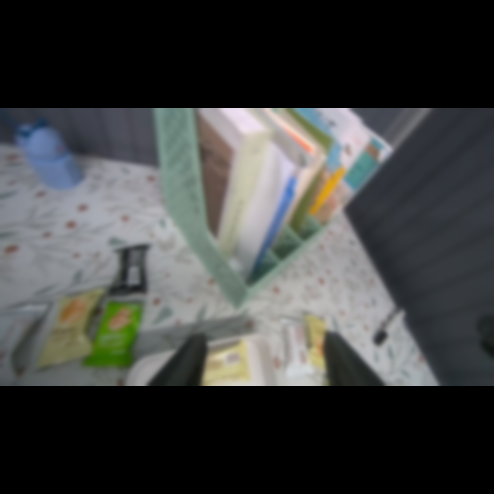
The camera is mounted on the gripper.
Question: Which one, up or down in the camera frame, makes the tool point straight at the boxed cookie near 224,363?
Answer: Down

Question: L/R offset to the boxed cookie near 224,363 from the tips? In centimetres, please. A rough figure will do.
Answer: Left 6 cm

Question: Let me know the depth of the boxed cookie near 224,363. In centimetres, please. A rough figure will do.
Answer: 28 cm

